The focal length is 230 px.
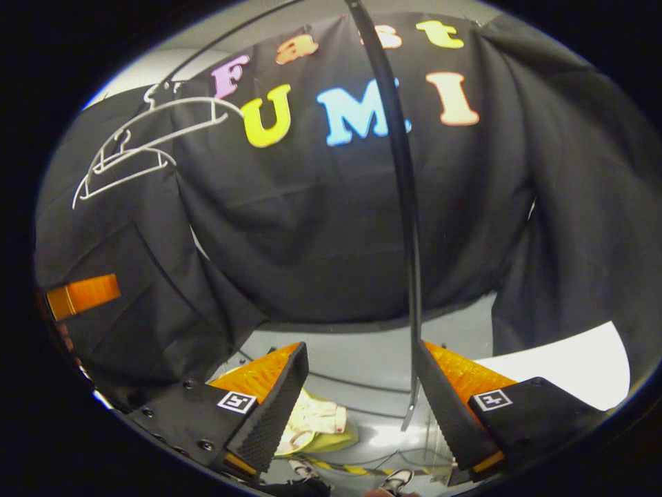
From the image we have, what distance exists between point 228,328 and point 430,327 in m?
1.268

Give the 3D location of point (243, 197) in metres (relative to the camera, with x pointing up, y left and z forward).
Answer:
(0.286, 0.444, 1.022)

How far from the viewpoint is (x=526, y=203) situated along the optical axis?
0.651 meters

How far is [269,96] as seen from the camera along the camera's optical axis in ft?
2.470

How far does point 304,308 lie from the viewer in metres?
1.324

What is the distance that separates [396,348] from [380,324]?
0.726 ft

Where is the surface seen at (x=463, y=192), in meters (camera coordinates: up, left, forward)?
(0.268, -0.534, 0.754)

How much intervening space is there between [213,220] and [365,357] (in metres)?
1.198

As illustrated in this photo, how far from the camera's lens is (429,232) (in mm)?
890

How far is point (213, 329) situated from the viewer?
3.595ft

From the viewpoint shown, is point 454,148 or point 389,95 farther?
point 454,148

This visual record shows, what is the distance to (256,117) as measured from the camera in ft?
2.682

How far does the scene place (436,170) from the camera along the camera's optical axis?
0.740 metres

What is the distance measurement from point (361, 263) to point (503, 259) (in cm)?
76.3

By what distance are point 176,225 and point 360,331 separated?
127.1cm

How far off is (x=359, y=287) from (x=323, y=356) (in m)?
0.499

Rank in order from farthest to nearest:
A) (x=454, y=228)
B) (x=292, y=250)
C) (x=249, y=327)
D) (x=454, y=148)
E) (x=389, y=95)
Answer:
(x=249, y=327), (x=292, y=250), (x=454, y=228), (x=454, y=148), (x=389, y=95)

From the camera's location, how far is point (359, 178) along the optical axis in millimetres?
848

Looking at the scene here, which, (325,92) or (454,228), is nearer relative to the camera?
(325,92)

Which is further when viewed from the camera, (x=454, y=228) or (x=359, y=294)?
(x=359, y=294)

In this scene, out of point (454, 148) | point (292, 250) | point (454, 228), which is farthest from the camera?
point (292, 250)

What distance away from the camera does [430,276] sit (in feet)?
3.353

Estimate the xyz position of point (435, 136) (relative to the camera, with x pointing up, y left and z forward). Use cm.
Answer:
(49.1, -37.8, 66.6)
